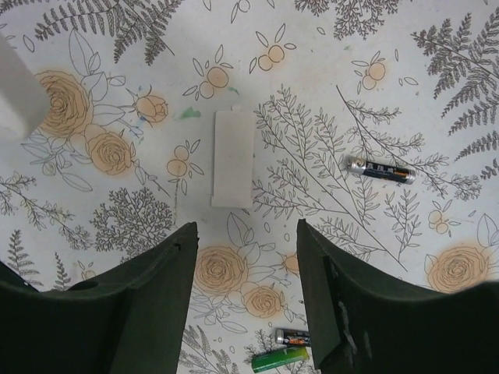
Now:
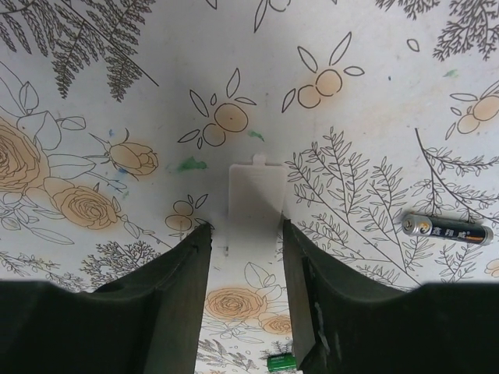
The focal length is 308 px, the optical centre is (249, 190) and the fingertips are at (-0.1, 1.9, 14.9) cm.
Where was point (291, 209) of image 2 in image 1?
[261, 155]
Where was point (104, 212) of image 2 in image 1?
[122, 157]
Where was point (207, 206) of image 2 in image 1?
[198, 151]
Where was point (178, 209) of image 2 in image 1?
[178, 153]
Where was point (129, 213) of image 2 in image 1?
[140, 158]
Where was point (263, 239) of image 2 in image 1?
[242, 186]
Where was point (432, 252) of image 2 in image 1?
[379, 202]
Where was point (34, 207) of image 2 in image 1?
[72, 152]
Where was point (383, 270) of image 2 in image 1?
[343, 224]
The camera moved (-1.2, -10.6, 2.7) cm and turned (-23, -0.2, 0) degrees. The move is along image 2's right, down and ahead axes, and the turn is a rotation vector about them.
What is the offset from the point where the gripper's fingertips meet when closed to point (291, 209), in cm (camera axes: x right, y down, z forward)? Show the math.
Match in image 1: (261, 155)
Lens distortion: small
With the camera's turn undone = (261, 155) rotated by (23, 0.2, 0) degrees = (264, 16)
Shift in y = 16 - 209 = -193 px
Pixels from centre = 16 - 190 = -174 px
Depth = (focal length * move down - pixels from centre * move ahead) / shift = (308 * (-10.6) - (-174) * 2.7) / (-193) = (-3264.8 - (-469.8)) / (-193) = -2795 / (-193) = 14.5 cm
Right of the camera = (x - centre x) * depth / focal length = (291 - 249) * 14.5 / 308 = 2.0 cm
Down from the camera = (y - centre y) * depth / focal length = (209 - 190) * 14.5 / 308 = 0.9 cm
From the fingertips = (right, down, depth) - fingertips = (2.0, 0.9, 14.5) - (-0.1, 1.9, 14.9) = (2.1, -1.0, -0.4) cm
Would closing now pinch that exact spot? maybe
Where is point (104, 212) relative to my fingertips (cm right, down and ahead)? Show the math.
Match in image 1: (122, 157)
Lens distortion: small
With the camera's turn undone = (122, 157) rotated by (23, 0.2, 0) degrees = (106, 19)
Shift in y = 19 - 212 = -193 px
Pixels from centre = 19 - 190 = -171 px
Depth = (focal length * move down - pixels from centre * move ahead) / shift = (308 * (-10.6) - (-171) * 2.7) / (-193) = (-3264.8 - (-461.7)) / (-193) = -2803.1 / (-193) = 14.5 cm
Right of the camera = (x - centre x) * depth / focal length = (104 - 249) * 14.5 / 308 = -6.8 cm
Down from the camera = (y - centre y) * depth / focal length = (212 - 190) * 14.5 / 308 = 1.0 cm
From the fingertips = (right, down, depth) - fingertips = (-6.8, 1.0, 14.5) - (-0.1, 1.9, 14.9) = (-6.7, -0.9, -0.4) cm
Would closing now pinch that exact spot? no
